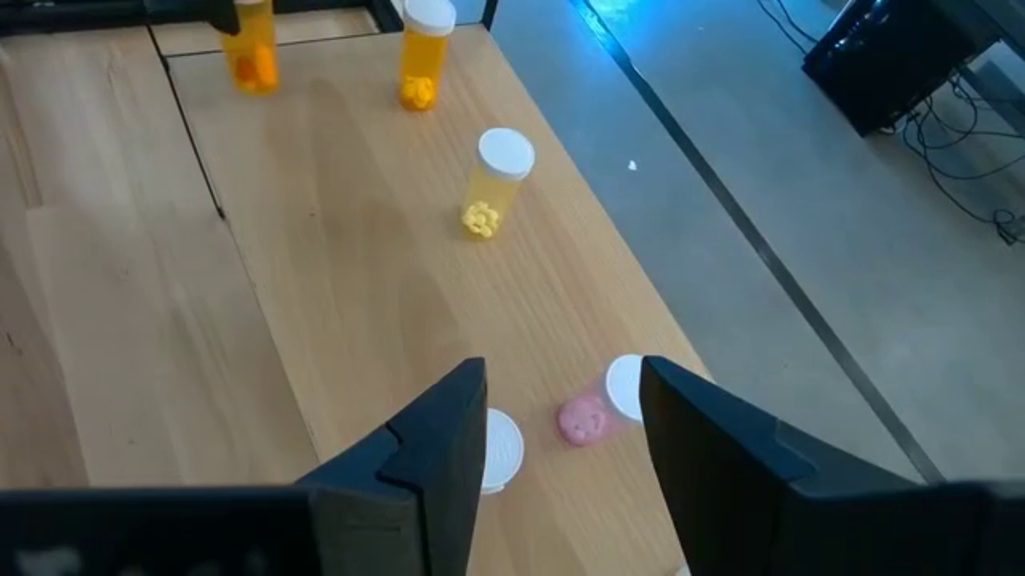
The camera's distance to the yellow bottle @ <428, 31> comes out to 10 in.
The white cap @ <503, 146> measures 1 in across.
Ranking the white cap @ <503, 146> and the pink bottle @ <617, 407> by depth, the farther comes out as the white cap.
